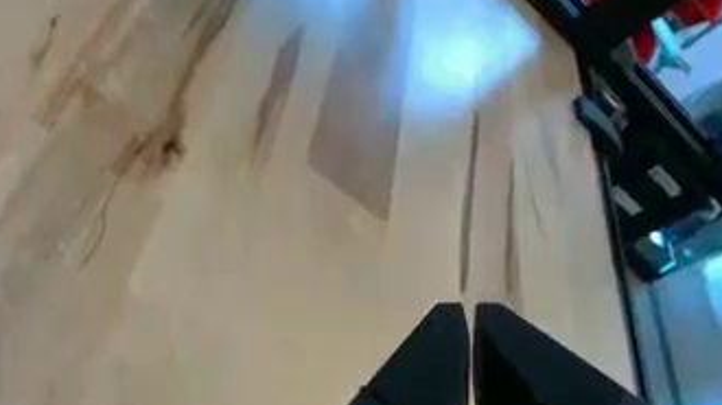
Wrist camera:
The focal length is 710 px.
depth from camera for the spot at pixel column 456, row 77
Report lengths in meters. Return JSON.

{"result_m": 0.409}

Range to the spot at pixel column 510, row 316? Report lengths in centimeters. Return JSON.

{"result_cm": 9.3}

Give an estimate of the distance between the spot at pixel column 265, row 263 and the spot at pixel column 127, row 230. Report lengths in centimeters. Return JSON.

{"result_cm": 4.8}

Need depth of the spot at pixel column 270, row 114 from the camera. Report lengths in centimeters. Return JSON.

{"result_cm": 27.3}

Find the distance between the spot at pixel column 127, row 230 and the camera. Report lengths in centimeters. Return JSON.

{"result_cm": 20.1}

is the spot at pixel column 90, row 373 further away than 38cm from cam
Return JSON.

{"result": false}

